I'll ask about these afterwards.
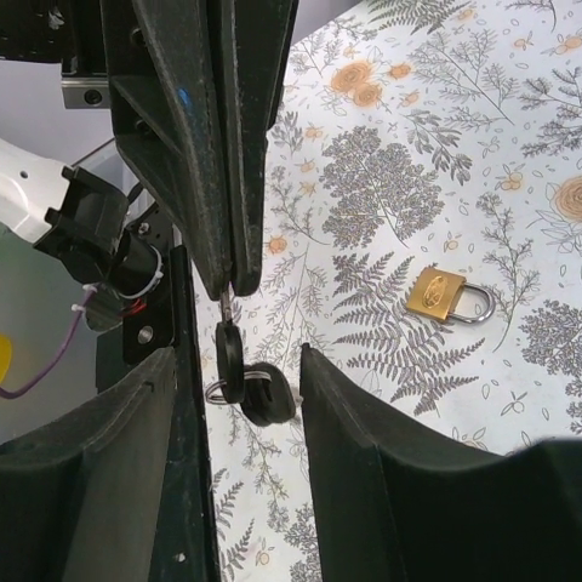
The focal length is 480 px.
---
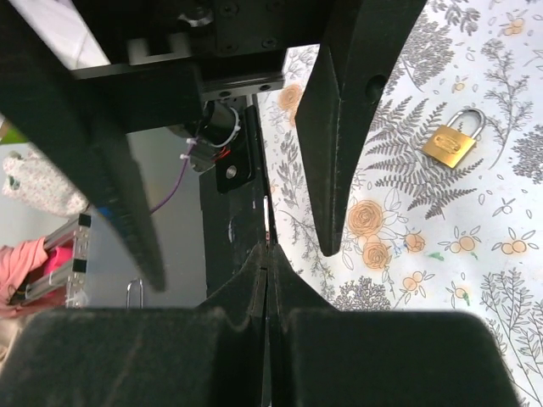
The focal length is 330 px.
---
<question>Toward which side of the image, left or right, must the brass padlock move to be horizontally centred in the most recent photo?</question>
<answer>Left.</answer>
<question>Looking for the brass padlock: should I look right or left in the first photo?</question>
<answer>Right.</answer>
